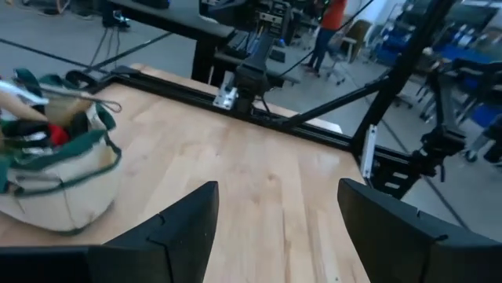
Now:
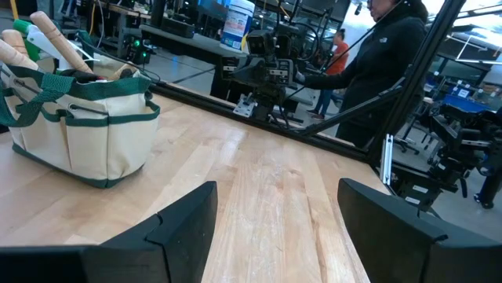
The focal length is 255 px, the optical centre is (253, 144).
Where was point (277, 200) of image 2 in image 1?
[252, 220]
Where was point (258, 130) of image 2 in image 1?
[239, 123]
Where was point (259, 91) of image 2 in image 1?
[239, 83]
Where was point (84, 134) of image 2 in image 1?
[39, 202]
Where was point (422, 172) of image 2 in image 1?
[403, 158]
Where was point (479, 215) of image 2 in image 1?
[462, 169]
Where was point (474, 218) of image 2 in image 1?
[457, 172]
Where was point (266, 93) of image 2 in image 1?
[246, 86]
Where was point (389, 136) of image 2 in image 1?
[373, 126]
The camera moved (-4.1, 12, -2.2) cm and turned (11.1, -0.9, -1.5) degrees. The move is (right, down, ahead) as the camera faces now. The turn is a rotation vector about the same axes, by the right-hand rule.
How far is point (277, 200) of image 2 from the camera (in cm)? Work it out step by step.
Match in image 1: (252, 220)
Lens distortion: small
Without the rotation = (252, 220) rotated by (-11.1, 0.9, 1.5) degrees = (253, 278)
Disparity in y = 278 - 200 = 78 px
Pixels from centre = 278 - 144 = 134 px
Depth = (focal length · move down - pixels from centre · move ahead) / disparity = (255 · 12 - 134 · (-2.2)) / 78 = (3060 - (-294.8)) / 78 = 3354.8 / 78 = 43.0 cm
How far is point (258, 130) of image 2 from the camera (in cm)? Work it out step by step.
Match in image 1: (239, 123)
Lens distortion: small
Without the rotation = (239, 123) rotated by (-11.1, 0.9, 1.5) degrees = (243, 172)
Disparity in y = 172 - 130 = 42 px
Pixels from centre = 172 - 144 = 28 px
Depth = (focal length · move down - pixels from centre · move ahead) / disparity = (255 · 12 - 28 · (-2.2)) / 42 = (3060 - (-61.6)) / 42 = 3121.6 / 42 = 74.3 cm
